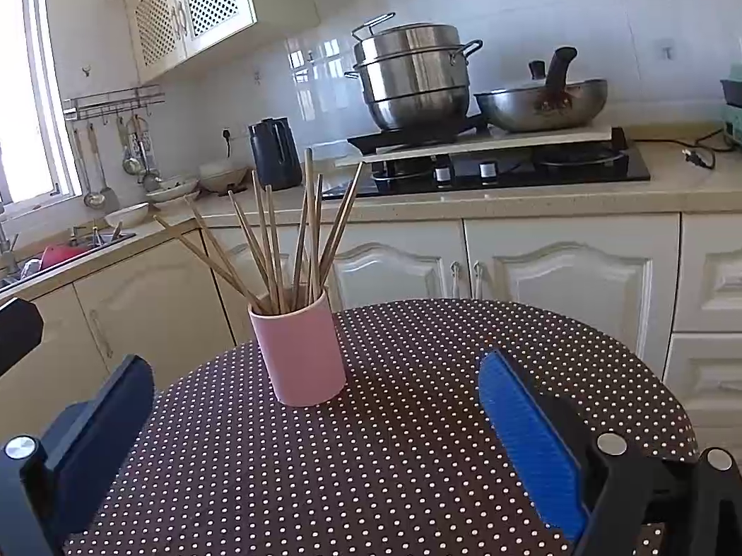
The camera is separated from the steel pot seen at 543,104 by 0.744 m.
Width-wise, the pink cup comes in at 0.078 m.
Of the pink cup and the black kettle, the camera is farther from the black kettle.
